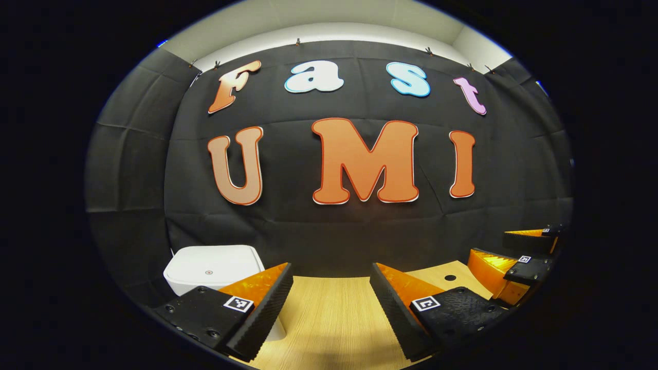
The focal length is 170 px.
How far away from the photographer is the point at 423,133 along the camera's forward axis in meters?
0.556

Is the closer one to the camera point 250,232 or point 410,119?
point 410,119

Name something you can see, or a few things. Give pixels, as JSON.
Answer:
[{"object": "counter", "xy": [329, 318]}, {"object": "bin", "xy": [213, 267]}]

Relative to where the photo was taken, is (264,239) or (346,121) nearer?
(346,121)

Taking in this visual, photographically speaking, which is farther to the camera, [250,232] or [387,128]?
[250,232]

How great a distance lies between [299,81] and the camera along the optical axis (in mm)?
567

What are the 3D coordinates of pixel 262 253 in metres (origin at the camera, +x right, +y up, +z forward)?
(-0.306, -0.343, 0.676)

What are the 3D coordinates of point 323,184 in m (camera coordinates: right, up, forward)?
(-0.017, 0.017, 0.601)

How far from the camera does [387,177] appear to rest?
0.584 metres

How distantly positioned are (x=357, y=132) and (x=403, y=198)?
1.100 feet

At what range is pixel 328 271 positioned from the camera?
2.203ft

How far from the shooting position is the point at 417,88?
21.02 inches

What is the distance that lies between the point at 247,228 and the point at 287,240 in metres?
0.191

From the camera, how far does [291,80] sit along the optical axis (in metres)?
0.567

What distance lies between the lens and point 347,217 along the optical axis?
61.9cm

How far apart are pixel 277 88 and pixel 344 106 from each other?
1.025 ft

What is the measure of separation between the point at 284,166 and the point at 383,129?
40.9 cm

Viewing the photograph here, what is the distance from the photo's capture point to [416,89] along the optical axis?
0.535 m
